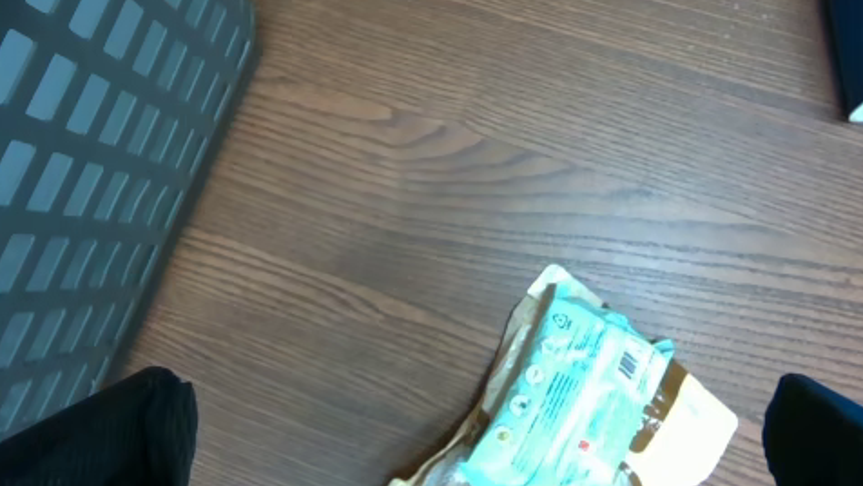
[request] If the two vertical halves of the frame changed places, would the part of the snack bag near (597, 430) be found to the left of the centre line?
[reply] yes
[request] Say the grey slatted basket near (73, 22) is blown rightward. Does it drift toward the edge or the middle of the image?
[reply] the middle
